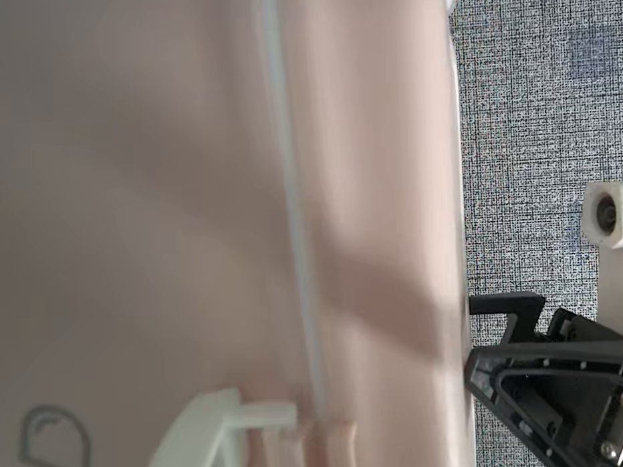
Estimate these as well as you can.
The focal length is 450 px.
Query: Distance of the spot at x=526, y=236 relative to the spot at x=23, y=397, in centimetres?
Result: 59.5
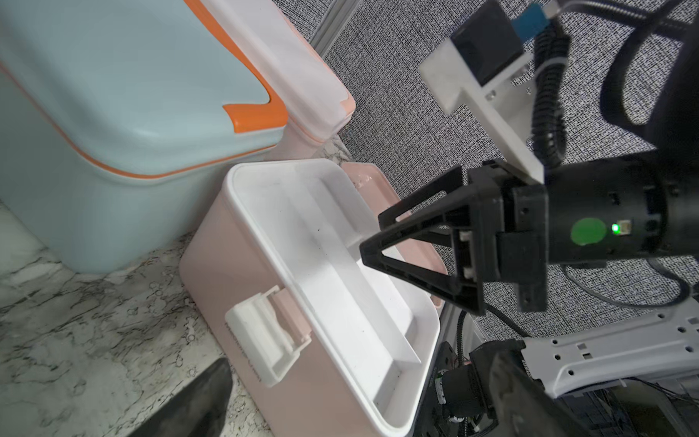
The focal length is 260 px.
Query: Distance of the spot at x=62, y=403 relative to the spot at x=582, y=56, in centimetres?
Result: 80.6
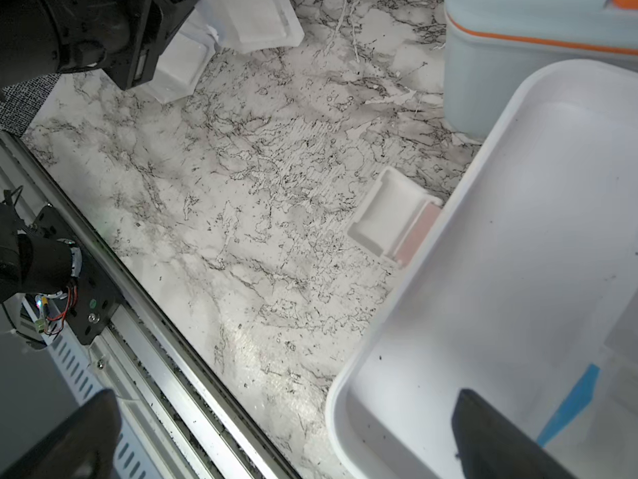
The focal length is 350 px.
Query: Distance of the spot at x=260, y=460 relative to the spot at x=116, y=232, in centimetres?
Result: 30.4
